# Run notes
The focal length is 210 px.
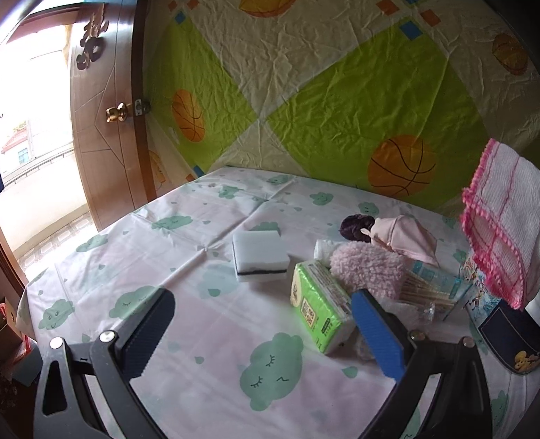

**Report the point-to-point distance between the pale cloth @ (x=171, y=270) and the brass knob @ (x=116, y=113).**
0.614 m

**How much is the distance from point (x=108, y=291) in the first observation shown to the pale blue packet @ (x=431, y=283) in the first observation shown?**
0.346 m

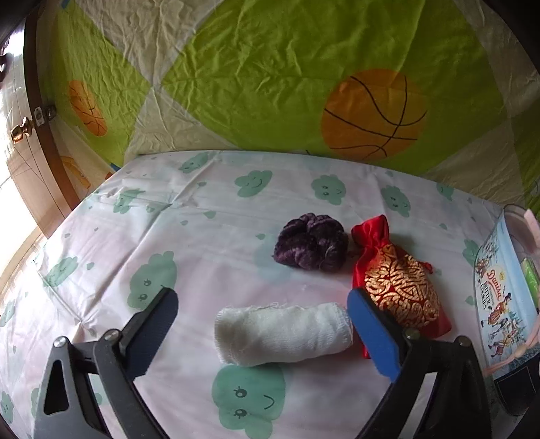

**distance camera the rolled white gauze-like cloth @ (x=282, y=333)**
0.102 m

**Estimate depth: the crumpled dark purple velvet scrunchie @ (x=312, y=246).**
0.149 m

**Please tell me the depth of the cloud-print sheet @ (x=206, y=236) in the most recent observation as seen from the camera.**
0.201 m

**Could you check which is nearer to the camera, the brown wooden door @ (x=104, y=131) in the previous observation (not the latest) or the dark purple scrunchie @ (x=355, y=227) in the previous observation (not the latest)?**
The dark purple scrunchie

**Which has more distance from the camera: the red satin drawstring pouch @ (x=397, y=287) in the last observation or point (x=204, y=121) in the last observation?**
Point (x=204, y=121) in the last observation

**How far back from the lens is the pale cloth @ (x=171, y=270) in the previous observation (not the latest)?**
0.228 m

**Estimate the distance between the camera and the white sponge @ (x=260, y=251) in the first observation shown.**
0.219 m

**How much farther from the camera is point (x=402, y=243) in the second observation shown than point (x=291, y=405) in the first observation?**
0.077 m

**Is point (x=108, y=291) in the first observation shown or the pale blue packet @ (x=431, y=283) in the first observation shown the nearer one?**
The pale blue packet @ (x=431, y=283) in the first observation shown

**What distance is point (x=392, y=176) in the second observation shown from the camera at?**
0.281 m

